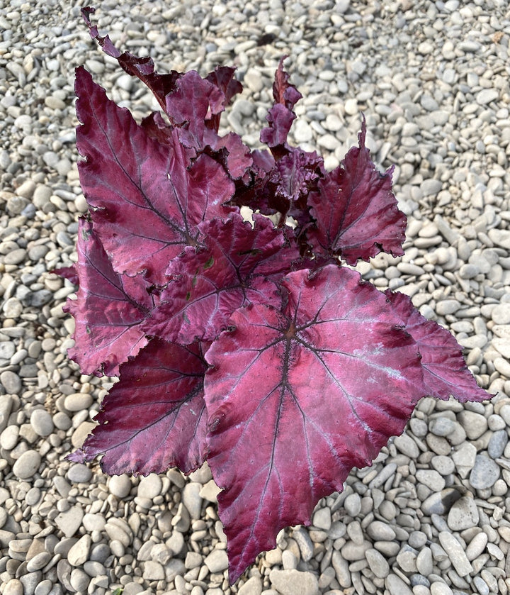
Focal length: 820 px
(1) The ruffled leaf at pixel (142, 186) is how far from the camera, in centimeters? No need to be exact.
Solution: 47 centimeters
(2) Kindly provide the distance between the dark red leaf at pixel (302, 401) and the begonia plant at pixel (242, 301). Answer in centimeters. No need to be exact.
Solution: 7 centimeters
(3) What's your best estimate of how long the begonia plant at pixel (242, 301) is, in centimeters? No need to be exact.
Solution: 31 centimeters
(4) length the dark red leaf at pixel (302, 401) please
Answer in centimeters. No need to be exact.
Solution: 17 centimeters
